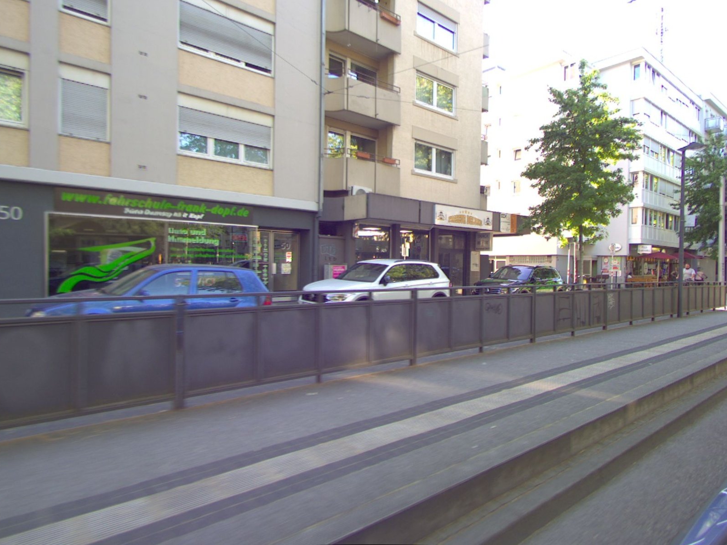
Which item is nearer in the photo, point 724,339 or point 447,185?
point 724,339

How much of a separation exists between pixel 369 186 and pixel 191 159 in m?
5.91

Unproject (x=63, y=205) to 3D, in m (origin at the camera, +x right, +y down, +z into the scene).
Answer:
(-7.15, -1.54, 10.89)

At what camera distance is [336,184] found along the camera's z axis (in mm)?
15757

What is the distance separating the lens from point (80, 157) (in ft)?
36.3

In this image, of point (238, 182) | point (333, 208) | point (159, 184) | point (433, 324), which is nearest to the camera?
point (433, 324)

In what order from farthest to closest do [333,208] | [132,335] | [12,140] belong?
[333,208] > [12,140] > [132,335]

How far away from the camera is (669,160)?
36777 millimetres

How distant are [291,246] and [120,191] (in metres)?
5.99

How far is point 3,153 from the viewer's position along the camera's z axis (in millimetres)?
10154

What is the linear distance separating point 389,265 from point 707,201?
115 feet

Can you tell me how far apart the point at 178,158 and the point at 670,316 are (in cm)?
1360

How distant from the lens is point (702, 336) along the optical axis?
7.81 meters

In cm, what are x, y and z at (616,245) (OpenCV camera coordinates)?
(1964, -201, 3456)

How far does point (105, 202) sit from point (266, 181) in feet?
14.8

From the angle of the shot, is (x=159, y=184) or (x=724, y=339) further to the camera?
(x=159, y=184)

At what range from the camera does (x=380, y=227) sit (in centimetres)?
1931

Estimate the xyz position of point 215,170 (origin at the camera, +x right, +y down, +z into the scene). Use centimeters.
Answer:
(-429, -286, 1315)

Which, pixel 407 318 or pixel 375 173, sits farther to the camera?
pixel 375 173

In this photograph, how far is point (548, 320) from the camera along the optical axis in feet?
25.6

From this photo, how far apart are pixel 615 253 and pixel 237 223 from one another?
104ft

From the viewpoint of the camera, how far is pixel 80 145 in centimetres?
1106

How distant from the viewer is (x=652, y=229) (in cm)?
3459
